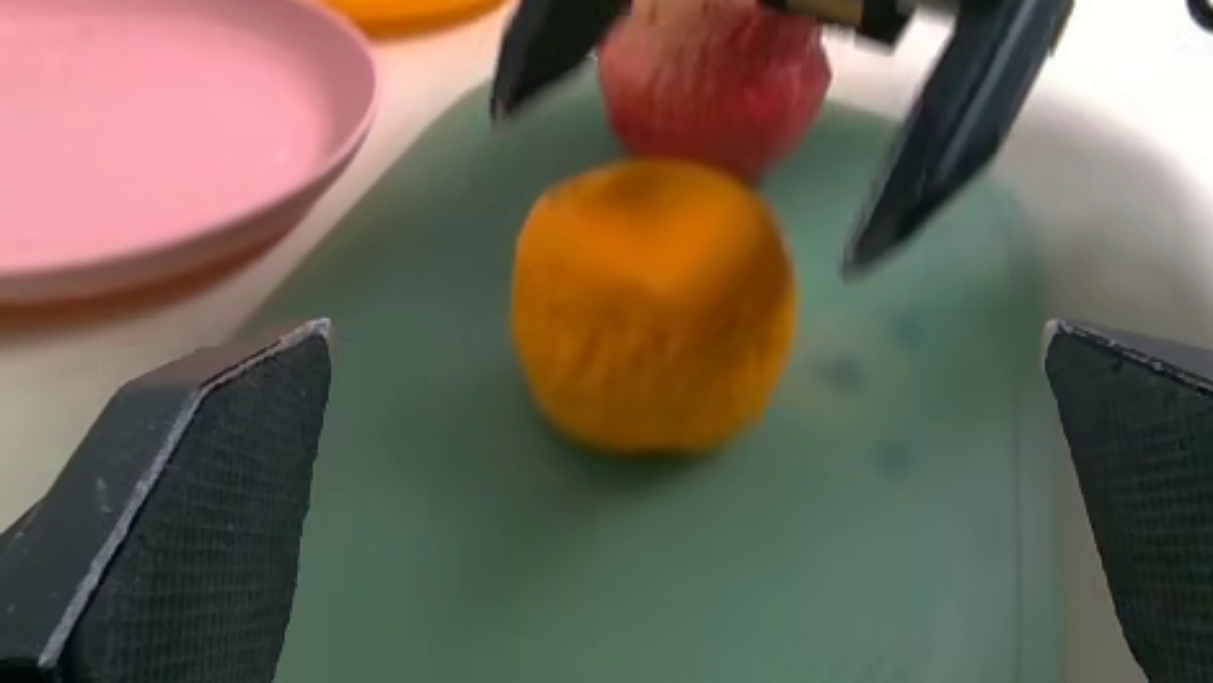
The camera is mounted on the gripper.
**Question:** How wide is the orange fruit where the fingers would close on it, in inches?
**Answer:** 2.5

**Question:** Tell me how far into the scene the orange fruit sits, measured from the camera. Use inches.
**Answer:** 8.3

